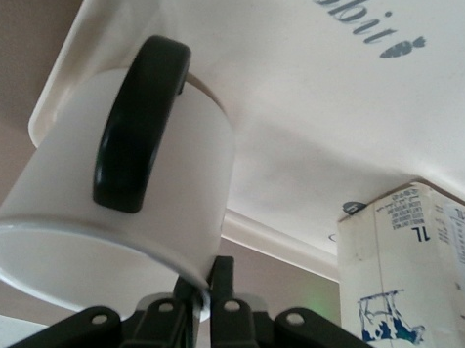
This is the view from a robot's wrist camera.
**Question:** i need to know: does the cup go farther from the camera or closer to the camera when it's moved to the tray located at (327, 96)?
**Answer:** farther

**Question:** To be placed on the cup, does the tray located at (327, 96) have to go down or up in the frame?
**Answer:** down

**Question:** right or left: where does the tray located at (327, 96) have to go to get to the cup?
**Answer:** left

